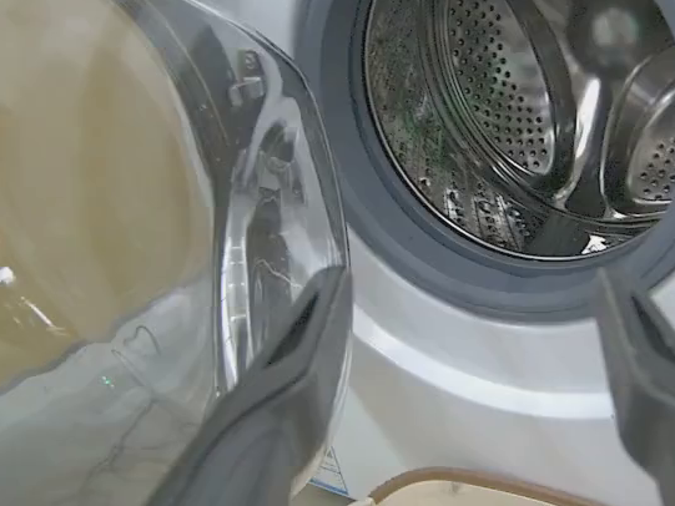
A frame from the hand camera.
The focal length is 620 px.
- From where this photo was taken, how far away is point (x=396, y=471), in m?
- 0.647 meters.
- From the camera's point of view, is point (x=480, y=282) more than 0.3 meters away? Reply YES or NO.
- YES.
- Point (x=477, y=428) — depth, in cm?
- 54.1 centimeters.
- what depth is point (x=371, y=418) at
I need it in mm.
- 625 millimeters.
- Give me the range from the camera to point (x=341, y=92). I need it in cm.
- 52.0 centimeters.
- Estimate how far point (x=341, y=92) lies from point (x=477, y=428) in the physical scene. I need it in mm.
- 317 millimeters.
